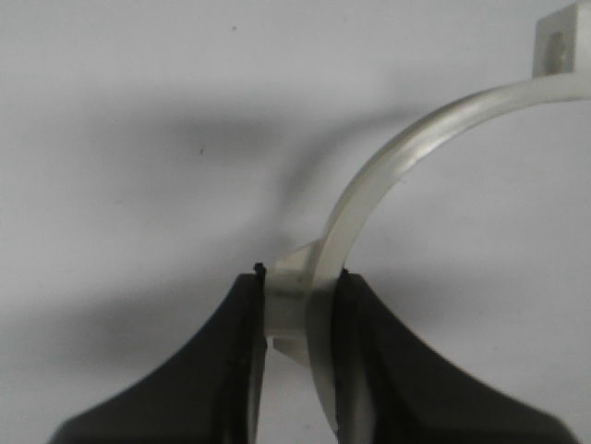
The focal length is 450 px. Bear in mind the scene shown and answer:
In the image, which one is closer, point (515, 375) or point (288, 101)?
point (288, 101)

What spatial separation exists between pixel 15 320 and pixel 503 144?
0.652 ft

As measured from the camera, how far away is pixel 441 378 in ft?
0.24

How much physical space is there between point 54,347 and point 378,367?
0.12m

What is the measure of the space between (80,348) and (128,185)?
0.188ft

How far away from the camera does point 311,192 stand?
17.5 cm

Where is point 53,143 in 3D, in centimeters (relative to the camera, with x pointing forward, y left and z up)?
(14.9, 8.0, 1.9)

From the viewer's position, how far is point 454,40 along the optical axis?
189mm

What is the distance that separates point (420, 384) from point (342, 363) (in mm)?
41

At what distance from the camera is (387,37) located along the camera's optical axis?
0.18 meters

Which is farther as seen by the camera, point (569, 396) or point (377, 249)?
point (569, 396)

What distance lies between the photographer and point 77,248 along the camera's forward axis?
153 millimetres

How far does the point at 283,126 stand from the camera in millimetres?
171

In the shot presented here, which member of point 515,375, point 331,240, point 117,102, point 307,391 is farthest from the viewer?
point 515,375

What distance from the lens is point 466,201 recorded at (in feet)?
0.64

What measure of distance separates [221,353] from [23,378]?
0.11 m

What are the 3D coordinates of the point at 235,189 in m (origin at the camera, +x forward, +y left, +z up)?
(0.167, 0.023, 0.005)

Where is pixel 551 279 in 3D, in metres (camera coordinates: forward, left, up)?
(0.209, -0.117, -0.036)

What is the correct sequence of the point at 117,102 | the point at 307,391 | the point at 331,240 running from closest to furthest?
the point at 331,240 < the point at 117,102 < the point at 307,391

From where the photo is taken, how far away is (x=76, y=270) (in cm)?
15.3

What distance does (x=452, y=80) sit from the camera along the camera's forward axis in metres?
0.19

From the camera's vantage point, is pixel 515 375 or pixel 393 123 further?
pixel 515 375

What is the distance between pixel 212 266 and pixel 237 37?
8.4cm
